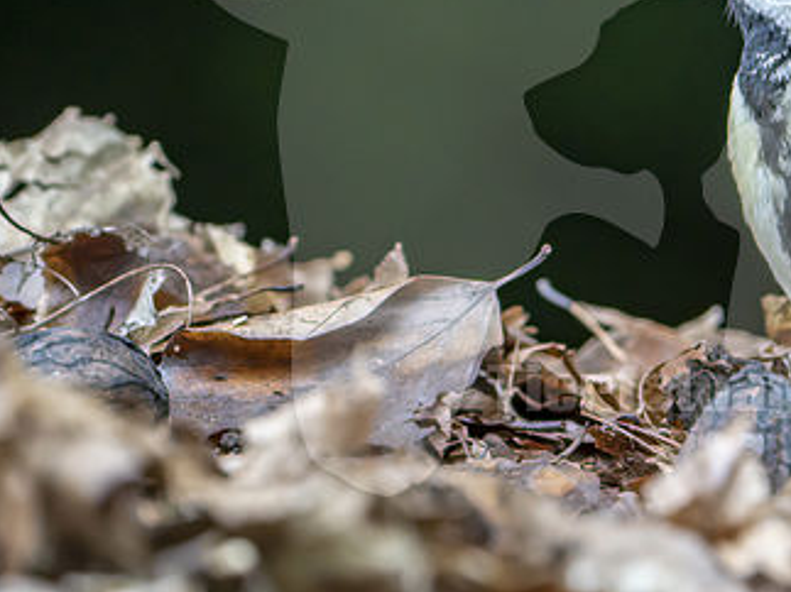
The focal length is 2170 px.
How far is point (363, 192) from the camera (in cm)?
54.0
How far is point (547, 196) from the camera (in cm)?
54.4
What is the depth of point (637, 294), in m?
0.560
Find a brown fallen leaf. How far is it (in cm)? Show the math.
Location: (339, 351)
Opposite edges: (167, 382), (498, 329)
Size in the image = √((498 − 167)² + (382 − 329)²) = 335 px
Physical size ≈ 5.3 cm
Distance from the camera = focal length × physical size ÷ size in the image = 2170 × 5.3 ÷ 335 = 34.3 cm
